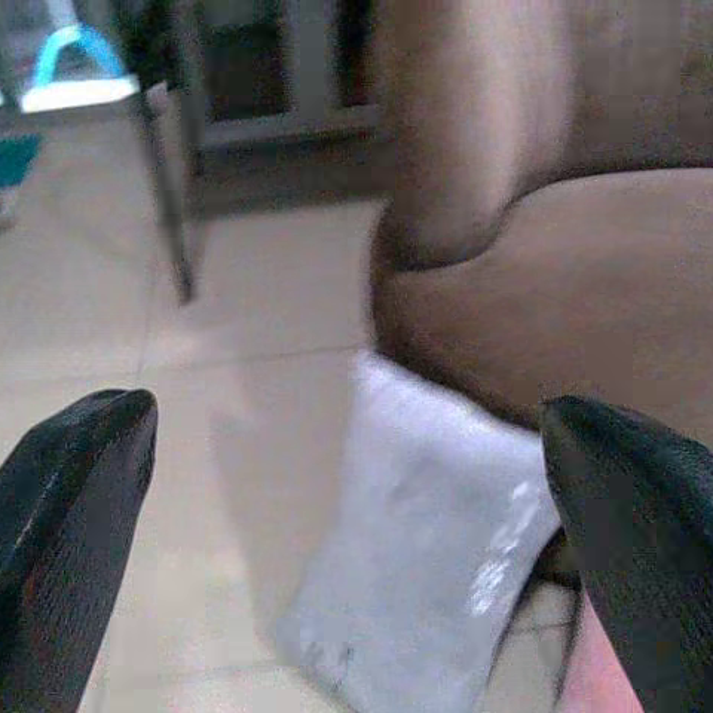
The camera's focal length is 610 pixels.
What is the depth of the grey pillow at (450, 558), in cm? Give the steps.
True span ≈ 19.6 cm
Endpoints: (337, 524), (524, 580)
Span in pixels = √((524 - 337)² + (580 - 524)²) = 195 px
Distance = focal length · true span / span in pixels = 610 · 19.6 / 195 = 61.3 cm
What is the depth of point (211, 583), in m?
0.832
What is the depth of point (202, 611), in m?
0.805
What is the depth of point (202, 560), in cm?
85.4
